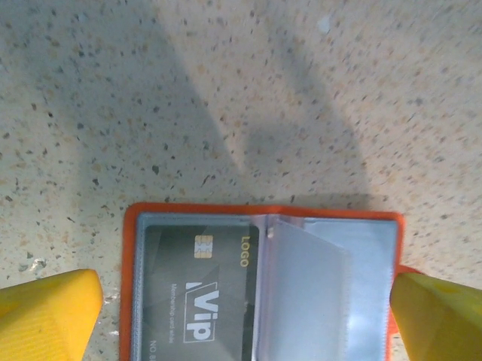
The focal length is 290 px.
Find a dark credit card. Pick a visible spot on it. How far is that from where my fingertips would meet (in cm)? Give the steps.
Where the fingertips would meet: pixel (244, 287), depth: about 9.3 cm
Dark credit card: pixel (199, 267), depth: about 14.6 cm
Ahead = object depth - fingertip depth = 14.6 - 9.3 = 5.3 cm
Right of the fingertips: about -2.2 cm
Down from the fingertips: about 0.9 cm
Total distance = sqrt(ahead^2 + right^2 + down^2) = sqrt(5.3^2 + (-2.2)^2 + 0.9^2) = 5.8 cm
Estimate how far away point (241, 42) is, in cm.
14.7
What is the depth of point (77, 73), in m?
0.132
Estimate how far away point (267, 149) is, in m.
0.155
